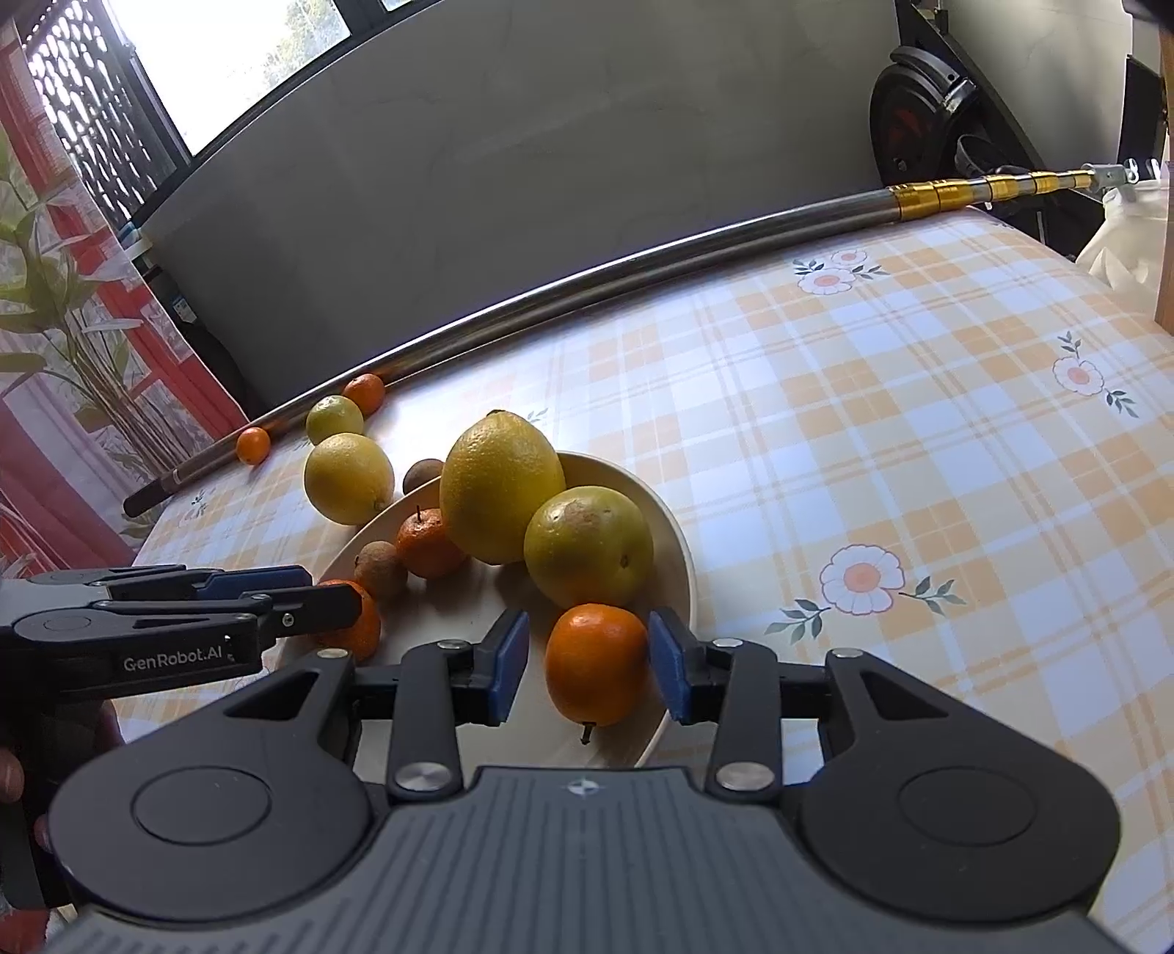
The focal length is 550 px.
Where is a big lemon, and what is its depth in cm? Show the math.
Position in the image: (499, 472)
Opposite edges: (460, 548), (533, 426)
Size in pixels = √((533 - 460)² + (548 - 426)²) = 142 px
Actual size ≈ 5.9 cm
Distance from the camera = focal length · actual size / size in pixels = 550 · 5.9 / 142 = 22.9 cm
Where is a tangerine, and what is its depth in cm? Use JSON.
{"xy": [360, 637], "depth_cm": 22.4}
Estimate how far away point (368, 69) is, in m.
0.980
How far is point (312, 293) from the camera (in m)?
1.409
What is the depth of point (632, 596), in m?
0.191
